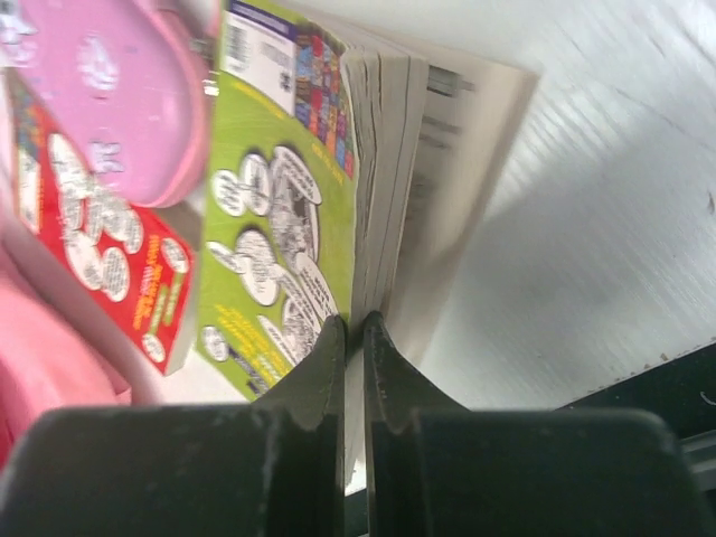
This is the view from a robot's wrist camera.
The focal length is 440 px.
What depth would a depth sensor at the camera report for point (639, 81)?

The scene depth at point (639, 81) is 5.5 in.

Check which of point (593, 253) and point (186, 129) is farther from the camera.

As for point (593, 253) and point (186, 129), the farther away is point (186, 129).

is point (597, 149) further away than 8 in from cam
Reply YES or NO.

NO.

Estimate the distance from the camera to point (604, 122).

The estimated depth of point (604, 122) from the camera is 5.8 in.

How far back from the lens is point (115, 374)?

Seen from the camera, point (115, 374) lies at a depth of 13.4 in.

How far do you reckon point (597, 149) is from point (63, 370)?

The 3D distance between point (597, 149) and point (63, 370) comes to 14.4 in.

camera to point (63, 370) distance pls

Seen from the camera, point (63, 370) lies at a depth of 12.4 in.

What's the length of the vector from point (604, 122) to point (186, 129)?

Point (604, 122) and point (186, 129) sit about 6.9 in from each other.

